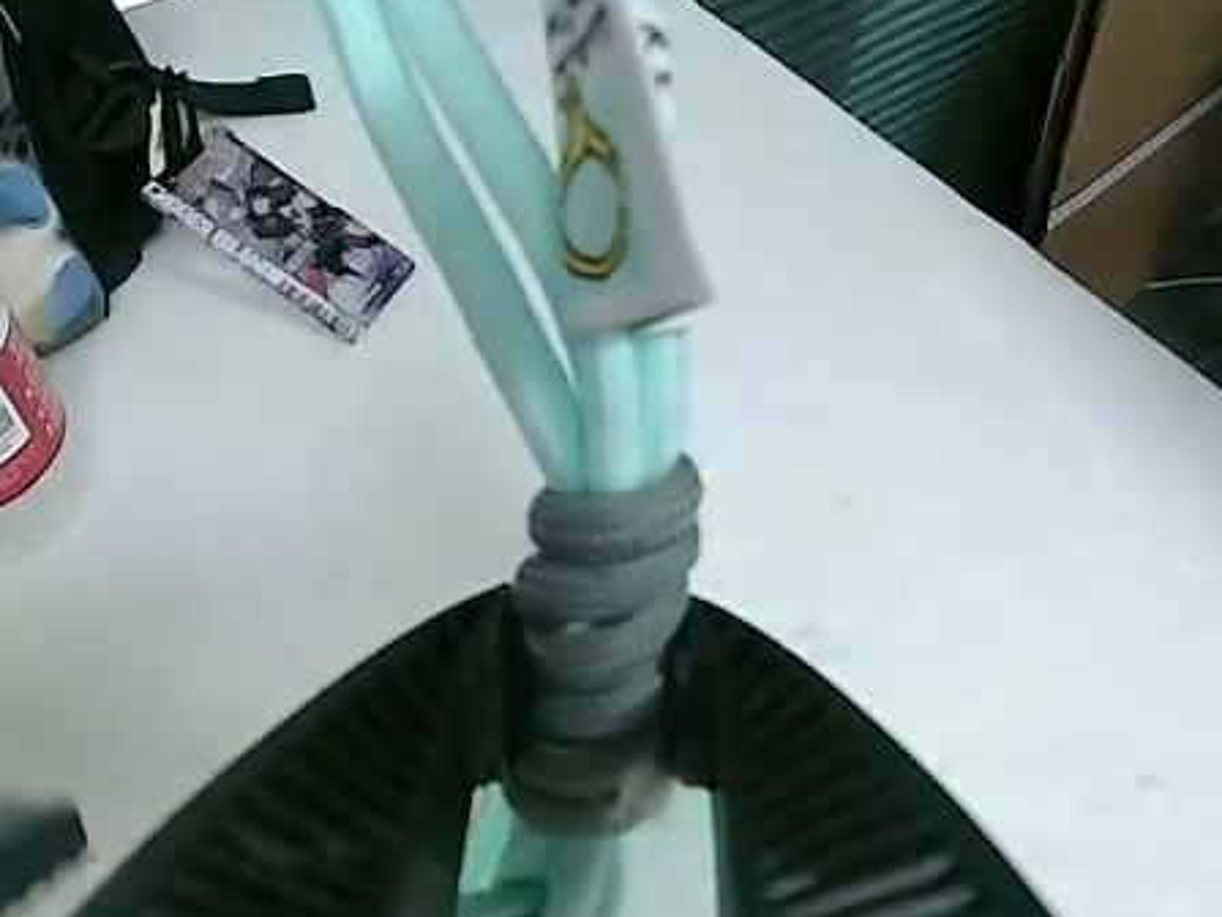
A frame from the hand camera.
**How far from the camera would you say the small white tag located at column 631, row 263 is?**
11.7 cm.

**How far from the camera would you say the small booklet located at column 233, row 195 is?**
52.6 cm.

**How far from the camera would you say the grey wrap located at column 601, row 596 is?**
12.4 cm.

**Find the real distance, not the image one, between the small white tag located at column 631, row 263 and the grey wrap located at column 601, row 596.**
3.4 cm.

